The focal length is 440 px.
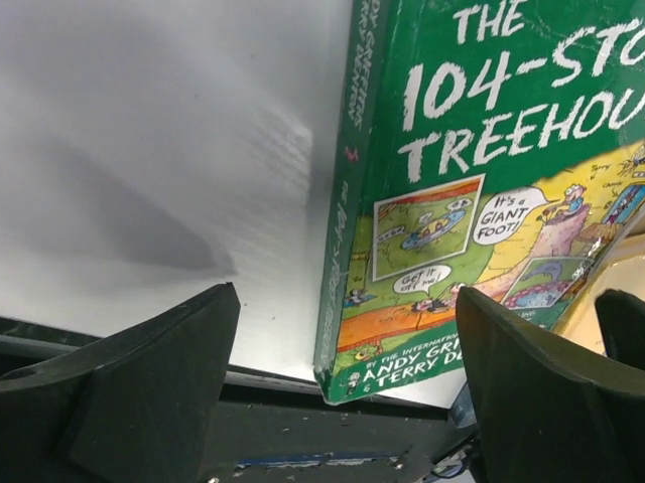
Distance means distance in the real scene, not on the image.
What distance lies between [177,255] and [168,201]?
2.3 cm

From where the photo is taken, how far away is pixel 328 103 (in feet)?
0.412

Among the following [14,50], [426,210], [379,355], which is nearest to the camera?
[14,50]

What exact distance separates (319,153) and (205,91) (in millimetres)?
39

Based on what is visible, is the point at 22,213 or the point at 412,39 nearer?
the point at 412,39

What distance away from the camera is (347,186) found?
5.29 inches

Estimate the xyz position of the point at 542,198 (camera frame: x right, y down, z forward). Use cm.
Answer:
(8.0, -1.6, 15.3)

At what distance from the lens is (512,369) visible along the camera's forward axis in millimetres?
90

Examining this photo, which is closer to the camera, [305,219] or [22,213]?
[22,213]

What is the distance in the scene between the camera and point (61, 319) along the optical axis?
0.495ft

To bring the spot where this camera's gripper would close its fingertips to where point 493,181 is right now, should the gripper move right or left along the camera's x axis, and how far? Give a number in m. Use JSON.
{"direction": "right", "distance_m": 0.047}

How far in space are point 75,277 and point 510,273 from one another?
0.164 metres

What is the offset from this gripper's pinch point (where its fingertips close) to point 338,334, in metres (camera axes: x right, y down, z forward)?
(-0.002, 0.019, 0.026)

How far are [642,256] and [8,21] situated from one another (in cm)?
26.4

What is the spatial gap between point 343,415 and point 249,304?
6.36 inches

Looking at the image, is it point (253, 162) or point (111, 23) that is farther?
point (253, 162)

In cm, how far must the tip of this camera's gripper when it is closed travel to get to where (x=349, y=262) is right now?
1.2

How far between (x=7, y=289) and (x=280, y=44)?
106mm

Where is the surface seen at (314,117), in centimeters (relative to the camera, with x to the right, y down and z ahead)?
(-0.2, -3.6, 12.7)

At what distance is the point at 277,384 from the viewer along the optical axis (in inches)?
9.66

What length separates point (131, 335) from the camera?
0.100 m

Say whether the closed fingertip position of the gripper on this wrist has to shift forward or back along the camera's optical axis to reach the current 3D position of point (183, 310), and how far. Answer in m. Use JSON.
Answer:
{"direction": "back", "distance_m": 0.033}

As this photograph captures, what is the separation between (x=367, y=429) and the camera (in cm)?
34.2

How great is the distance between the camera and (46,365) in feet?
0.278

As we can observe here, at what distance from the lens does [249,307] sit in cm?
18.0

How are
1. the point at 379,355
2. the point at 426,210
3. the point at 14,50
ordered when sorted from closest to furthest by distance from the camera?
the point at 14,50 < the point at 426,210 < the point at 379,355

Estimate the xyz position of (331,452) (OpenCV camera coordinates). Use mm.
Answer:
(7, 169, 347)
